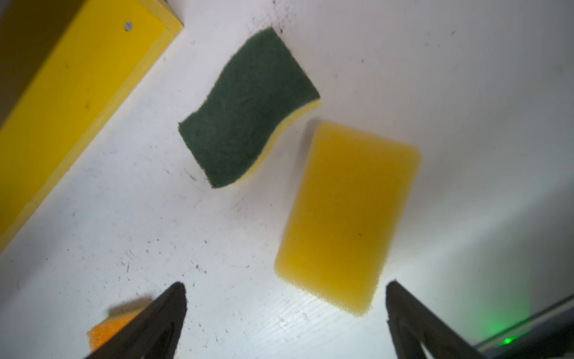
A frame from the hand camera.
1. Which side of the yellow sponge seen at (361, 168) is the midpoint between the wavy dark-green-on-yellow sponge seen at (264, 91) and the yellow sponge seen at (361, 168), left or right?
Left
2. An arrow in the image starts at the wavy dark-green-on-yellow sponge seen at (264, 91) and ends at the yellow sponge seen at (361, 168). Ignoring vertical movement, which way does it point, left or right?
Right
